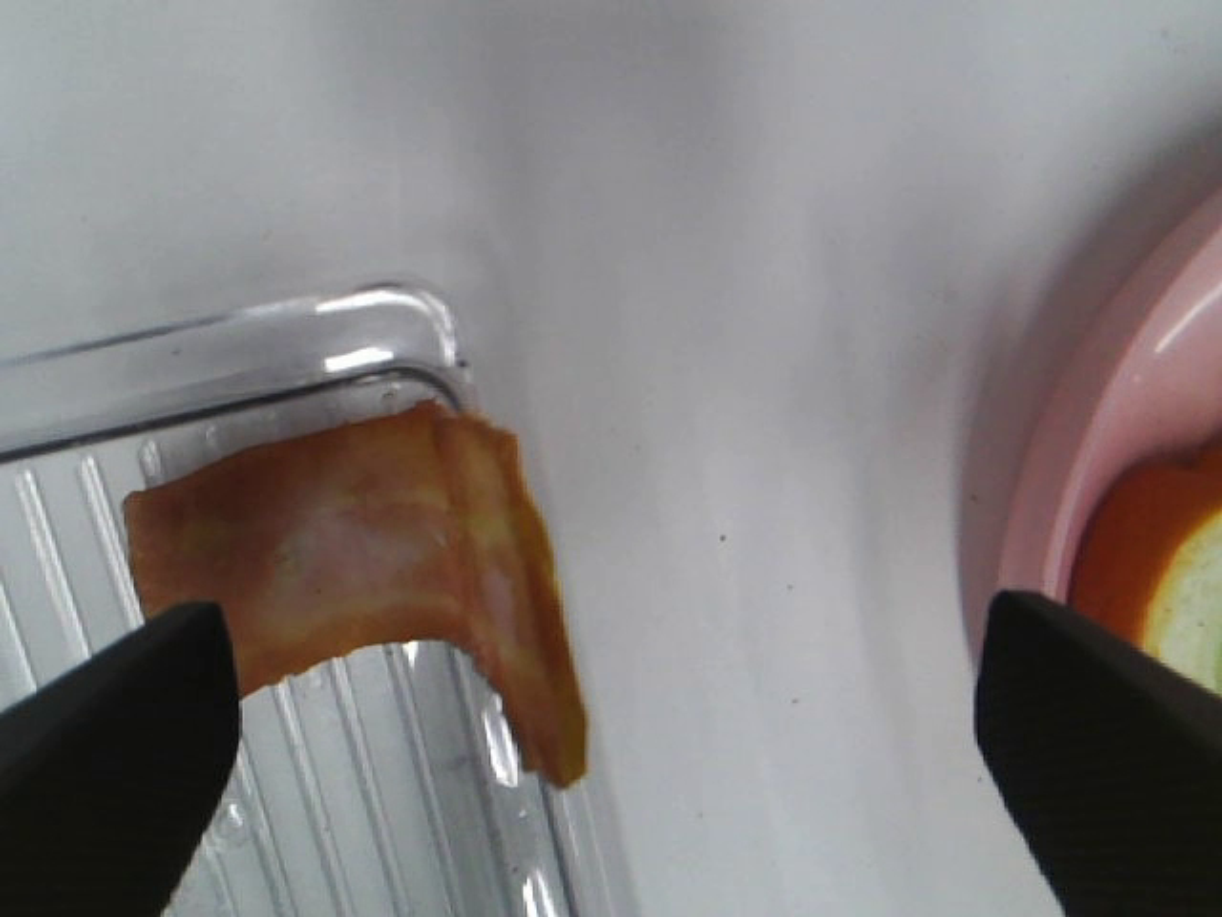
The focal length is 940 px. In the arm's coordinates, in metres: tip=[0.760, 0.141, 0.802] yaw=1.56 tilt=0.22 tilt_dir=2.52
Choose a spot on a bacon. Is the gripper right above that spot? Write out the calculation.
Bacon: at (388, 530)
Where the gripper would land: (557, 511)
Offset right in the image ≈ -0.033 m
Offset up in the image ≈ -0.001 m
Image right, in the arm's axes = (cos(yaw), sin(yaw)) = (cos(1.56), sin(1.56)) = (0.011, 1.000)
Image up, in the arm's axes = (-sin(yaw), cos(yaw)) = (-1.000, 0.011)
Move = offset right · image right + offset up · image up = -0.033 · (0.011, 1.000) + (-0.001) · (-1.000, 0.011) = (0.001, -0.033) m
Target = tip + move = (0.760, 0.141) + (0.001, -0.033) = (0.761, 0.108) m
Length of the move = √(0.001² + (-0.033)²) = 0.033 m
Lined up (within 0.02 m)? 0.033 ≥ 0.02, so no
